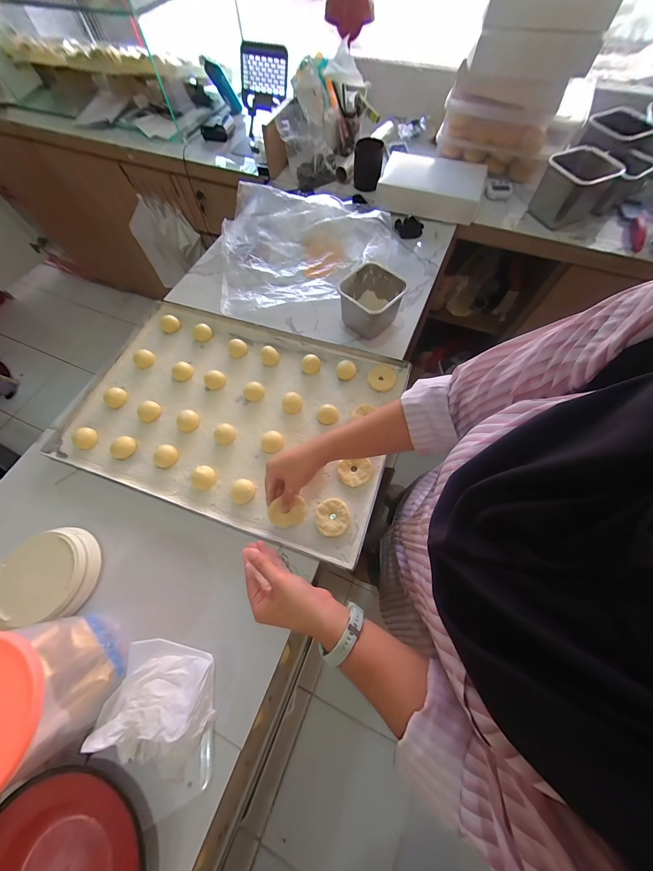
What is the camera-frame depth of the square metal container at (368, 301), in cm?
59.5
